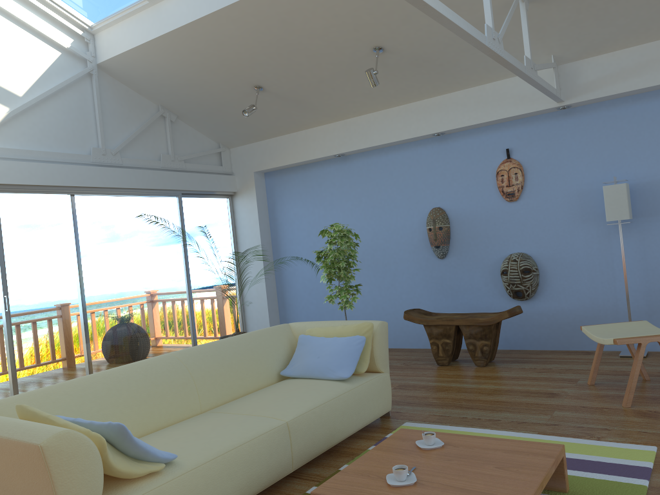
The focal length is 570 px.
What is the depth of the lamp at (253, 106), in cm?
579.0
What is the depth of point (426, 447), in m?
2.65
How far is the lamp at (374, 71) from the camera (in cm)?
502.9
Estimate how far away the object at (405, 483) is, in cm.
229.2
